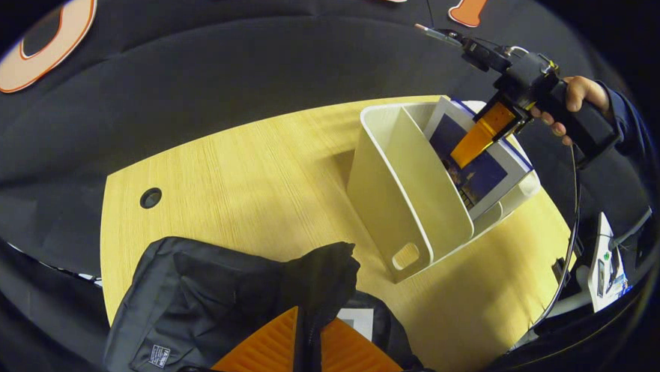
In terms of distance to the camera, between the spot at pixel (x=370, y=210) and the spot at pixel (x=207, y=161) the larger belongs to the spot at pixel (x=207, y=161).
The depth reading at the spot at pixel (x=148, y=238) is 36.3 centimetres.
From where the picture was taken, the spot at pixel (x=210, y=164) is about 49.2 centimetres away.
